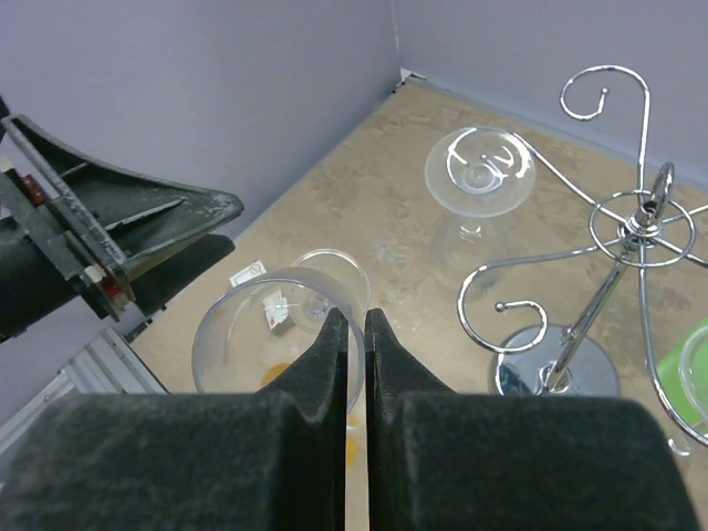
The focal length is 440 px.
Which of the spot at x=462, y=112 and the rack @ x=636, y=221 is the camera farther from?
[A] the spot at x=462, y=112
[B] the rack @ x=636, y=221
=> [A] the spot at x=462, y=112
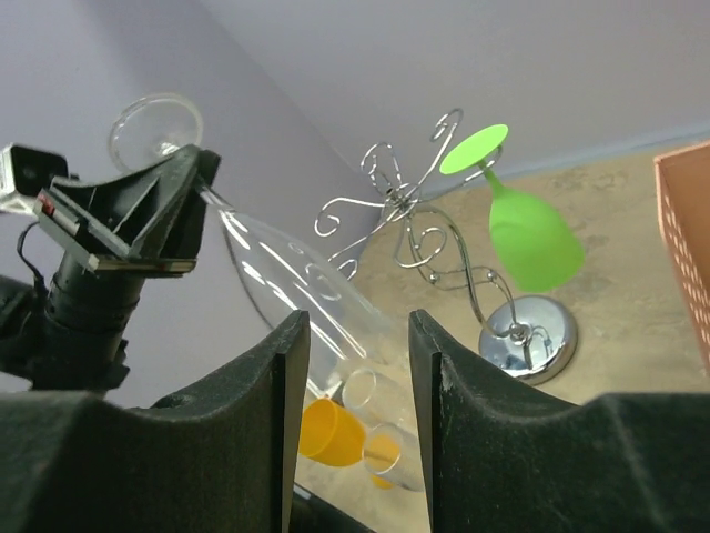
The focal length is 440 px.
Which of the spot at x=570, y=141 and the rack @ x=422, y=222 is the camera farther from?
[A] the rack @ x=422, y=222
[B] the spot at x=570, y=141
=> [A] the rack @ x=422, y=222
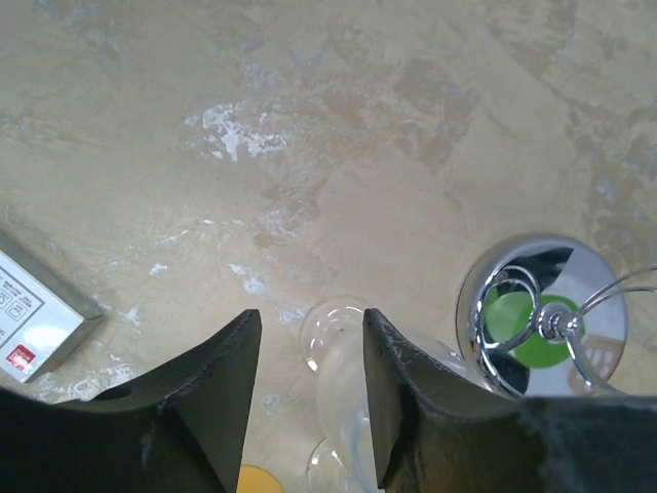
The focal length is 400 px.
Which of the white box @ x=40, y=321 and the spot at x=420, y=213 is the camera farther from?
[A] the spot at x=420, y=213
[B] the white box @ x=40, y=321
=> [A] the spot at x=420, y=213
